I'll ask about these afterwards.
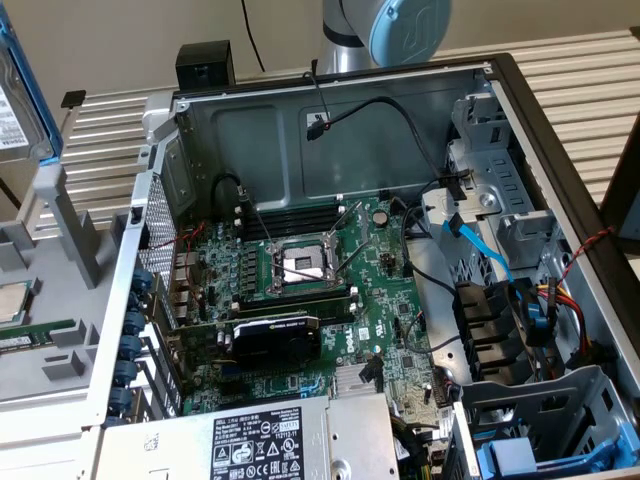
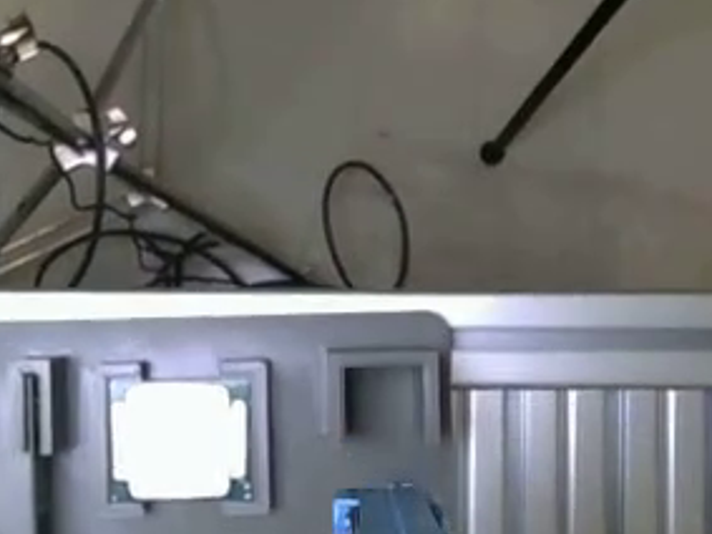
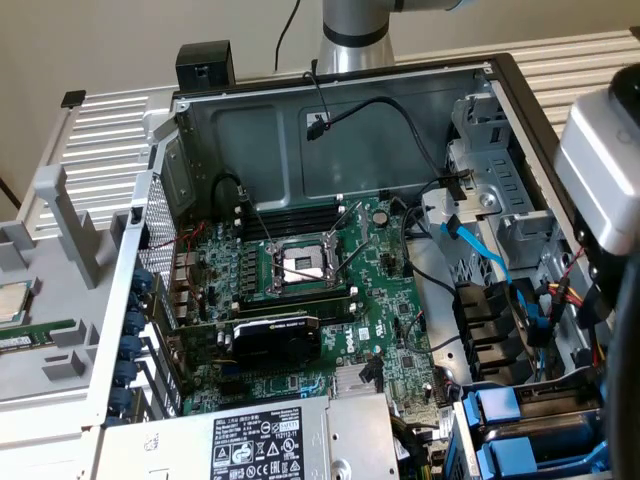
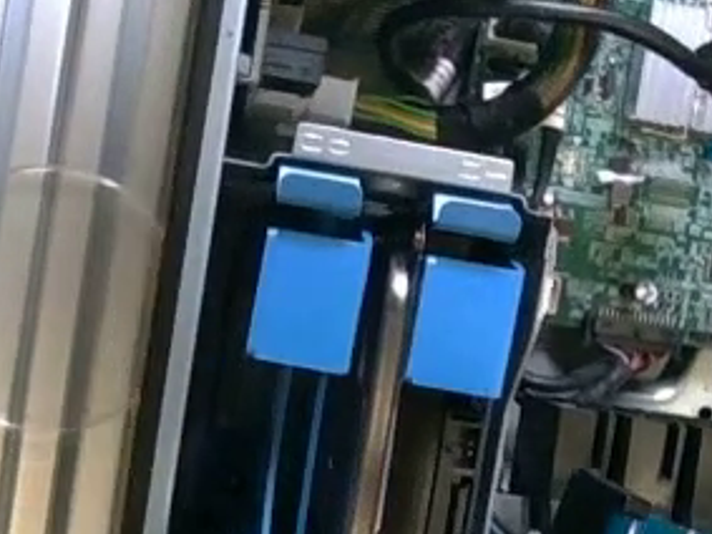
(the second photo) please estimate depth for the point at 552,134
126 cm

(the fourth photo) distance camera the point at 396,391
21 cm

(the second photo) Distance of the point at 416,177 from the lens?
125 cm

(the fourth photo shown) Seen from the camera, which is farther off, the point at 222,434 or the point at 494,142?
the point at 494,142

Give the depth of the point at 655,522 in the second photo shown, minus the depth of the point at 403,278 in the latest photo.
18 cm

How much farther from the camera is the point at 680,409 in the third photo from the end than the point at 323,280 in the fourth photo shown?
20 cm

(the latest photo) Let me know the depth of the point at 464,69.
35 cm

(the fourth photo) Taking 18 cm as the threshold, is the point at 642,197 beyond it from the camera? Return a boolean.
true

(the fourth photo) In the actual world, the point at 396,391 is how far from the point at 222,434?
5 cm

